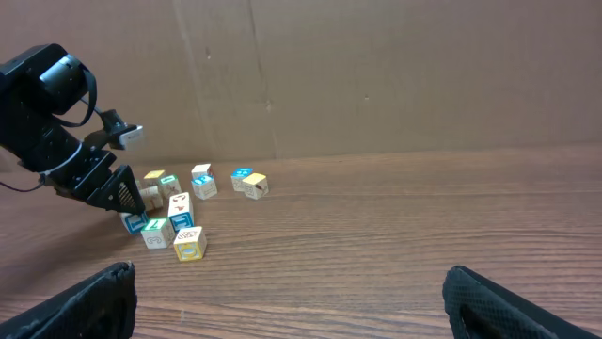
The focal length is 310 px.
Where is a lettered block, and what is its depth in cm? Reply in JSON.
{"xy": [203, 184], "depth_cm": 52.3}
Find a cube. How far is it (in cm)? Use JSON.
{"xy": [256, 182], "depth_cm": 50.1}
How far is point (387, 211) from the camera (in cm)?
43.3
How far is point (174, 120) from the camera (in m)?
0.659
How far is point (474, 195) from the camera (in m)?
0.439
